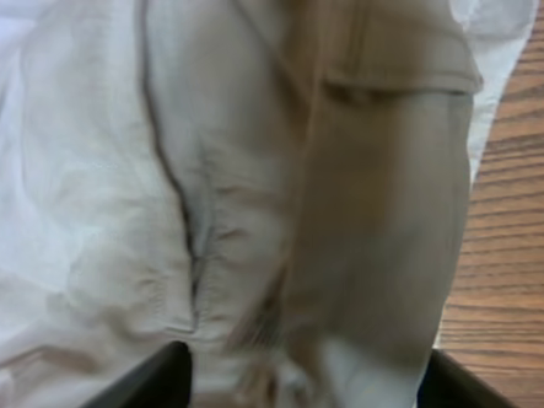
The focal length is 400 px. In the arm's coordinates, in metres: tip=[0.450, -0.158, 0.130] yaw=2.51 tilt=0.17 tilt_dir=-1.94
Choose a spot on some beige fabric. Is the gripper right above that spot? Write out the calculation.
Beige fabric: at (97, 221)
Spot straight below the gripper: (315, 221)
Gap right in the picture ≈ -0.123 m
Gap up in the picture ≈ -0.005 m
Picture right, in the arm's axes = (cos(yaw), sin(yaw)) = (cos(2.51), sin(2.51)) = (-0.807, 0.590)
Picture up, in the arm's axes = (-sin(yaw), cos(yaw)) = (-0.590, -0.807)
Move = gap right × picture right + gap up × picture up = -0.123 × (-0.807, 0.590) + (-0.005) × (-0.590, -0.807) = (0.102, -0.069) m
Target = tip + move = (0.450, -0.158) + (0.102, -0.069) = (0.552, -0.227) m
Distance to move = √(0.102² + (-0.069)²) = 0.123 m
Lined up (within 0.02 m)? 0.123 ≥ 0.02, so no
